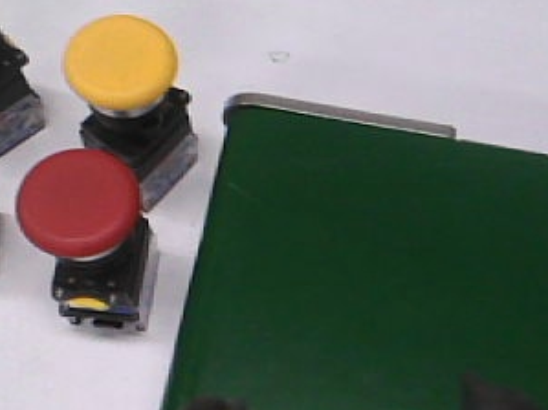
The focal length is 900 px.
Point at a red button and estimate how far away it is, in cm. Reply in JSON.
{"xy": [81, 194], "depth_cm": 28.6}
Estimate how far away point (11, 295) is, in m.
0.35
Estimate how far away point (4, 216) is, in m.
0.36
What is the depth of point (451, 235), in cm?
29.9
